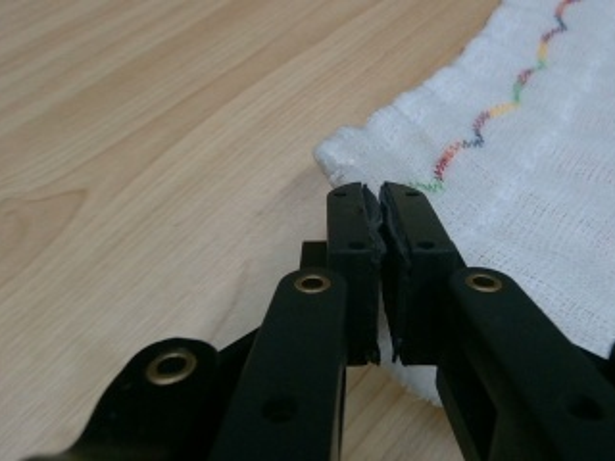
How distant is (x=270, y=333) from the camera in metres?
0.065

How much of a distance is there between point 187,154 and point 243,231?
39mm

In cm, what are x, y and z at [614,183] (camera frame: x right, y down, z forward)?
(11.3, -1.7, 14.4)

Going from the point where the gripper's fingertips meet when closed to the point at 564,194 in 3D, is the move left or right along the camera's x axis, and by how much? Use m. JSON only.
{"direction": "right", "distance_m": 0.072}

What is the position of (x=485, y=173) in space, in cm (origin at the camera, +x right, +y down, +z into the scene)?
(6.6, -2.1, 14.9)

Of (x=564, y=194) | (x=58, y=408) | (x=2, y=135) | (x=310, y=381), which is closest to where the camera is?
(x=310, y=381)

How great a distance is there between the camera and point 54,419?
118 mm

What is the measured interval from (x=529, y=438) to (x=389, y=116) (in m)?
0.130

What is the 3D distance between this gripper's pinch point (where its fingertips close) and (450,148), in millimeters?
66

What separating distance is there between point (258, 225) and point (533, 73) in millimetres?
136

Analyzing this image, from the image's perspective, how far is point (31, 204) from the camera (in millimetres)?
150

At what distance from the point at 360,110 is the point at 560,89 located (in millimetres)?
87

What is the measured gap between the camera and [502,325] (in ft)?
0.206

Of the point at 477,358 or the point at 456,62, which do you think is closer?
the point at 477,358

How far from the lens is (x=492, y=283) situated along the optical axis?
7.4 centimetres

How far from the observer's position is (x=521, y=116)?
163 millimetres

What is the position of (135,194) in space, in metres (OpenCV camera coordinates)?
(-0.059, -0.012, 0.151)

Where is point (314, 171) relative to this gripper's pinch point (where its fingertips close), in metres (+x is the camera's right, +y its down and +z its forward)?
(-0.017, -0.024, 0.044)

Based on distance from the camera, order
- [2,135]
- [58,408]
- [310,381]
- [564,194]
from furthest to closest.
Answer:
[2,135]
[564,194]
[58,408]
[310,381]

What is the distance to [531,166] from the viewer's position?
151 millimetres

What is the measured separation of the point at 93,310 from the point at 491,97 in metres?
0.166

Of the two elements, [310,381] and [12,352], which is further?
[12,352]

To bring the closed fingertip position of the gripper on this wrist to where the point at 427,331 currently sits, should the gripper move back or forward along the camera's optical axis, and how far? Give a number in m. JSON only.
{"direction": "back", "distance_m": 0.027}

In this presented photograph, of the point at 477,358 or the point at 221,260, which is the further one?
the point at 221,260

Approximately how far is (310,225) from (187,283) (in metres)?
0.044

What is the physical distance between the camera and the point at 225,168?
15.6 cm

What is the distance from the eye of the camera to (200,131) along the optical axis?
0.163 m
